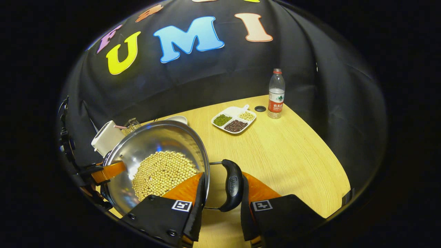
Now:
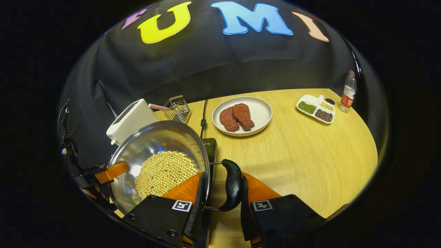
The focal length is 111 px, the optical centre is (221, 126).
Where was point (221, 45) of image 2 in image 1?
[161, 73]
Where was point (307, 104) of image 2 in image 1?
[225, 117]
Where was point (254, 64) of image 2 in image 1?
[186, 86]
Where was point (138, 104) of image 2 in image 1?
[109, 124]
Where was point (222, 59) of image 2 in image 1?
[162, 85]
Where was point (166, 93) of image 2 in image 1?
[129, 115]
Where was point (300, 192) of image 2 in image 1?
hidden
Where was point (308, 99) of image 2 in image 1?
[229, 111]
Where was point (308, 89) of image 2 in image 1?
[241, 99]
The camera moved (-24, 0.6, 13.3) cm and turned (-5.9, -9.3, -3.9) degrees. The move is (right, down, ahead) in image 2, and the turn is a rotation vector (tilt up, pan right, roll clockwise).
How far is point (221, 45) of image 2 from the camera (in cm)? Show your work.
In image 1: (161, 73)
Lens distortion: too large to triangulate
Depth ≈ 37.6 cm
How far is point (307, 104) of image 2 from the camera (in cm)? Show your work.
In image 1: (225, 117)
Lens distortion: too large to triangulate
Depth ≈ 33.5 cm
